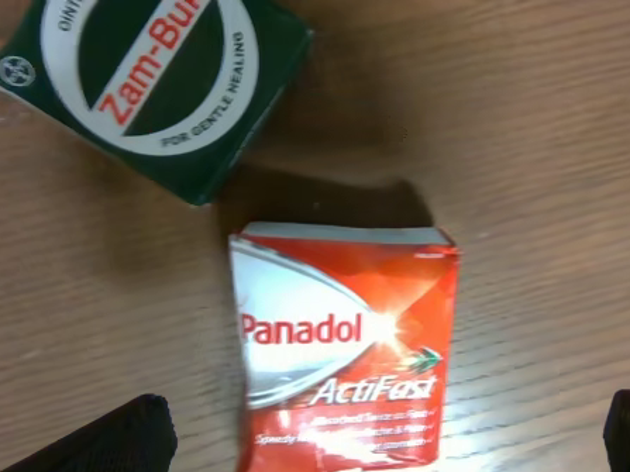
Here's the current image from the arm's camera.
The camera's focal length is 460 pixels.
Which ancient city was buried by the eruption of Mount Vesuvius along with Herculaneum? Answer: Pompeii
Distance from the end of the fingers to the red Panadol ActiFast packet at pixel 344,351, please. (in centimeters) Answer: The red Panadol ActiFast packet at pixel 344,351 is 4.5 centimeters away.
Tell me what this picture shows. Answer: It shows a red and white Panadol ActiFast packet and a green Zam-Buk box on a brown wooden surface.
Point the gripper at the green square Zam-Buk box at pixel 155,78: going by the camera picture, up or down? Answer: In the picture, up.
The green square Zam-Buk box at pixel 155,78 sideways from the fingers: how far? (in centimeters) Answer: 6.2 centimeters left, approximately.
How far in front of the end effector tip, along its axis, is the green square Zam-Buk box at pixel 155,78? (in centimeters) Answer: 6.7 centimeters from the fingertips.
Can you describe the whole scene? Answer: Two medicine products lie on a brown wooden surface: a shiny red and white Panadol ActiFast packet near the middle and a dark green Zam-Buk box at the upper left. The green box is tilted and partly cut off by the edge of the picture. Dark gripper tips show at the lower left and lower right.
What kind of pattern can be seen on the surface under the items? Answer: It has a streaky wood grain.
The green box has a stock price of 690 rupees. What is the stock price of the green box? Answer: 690 rupees
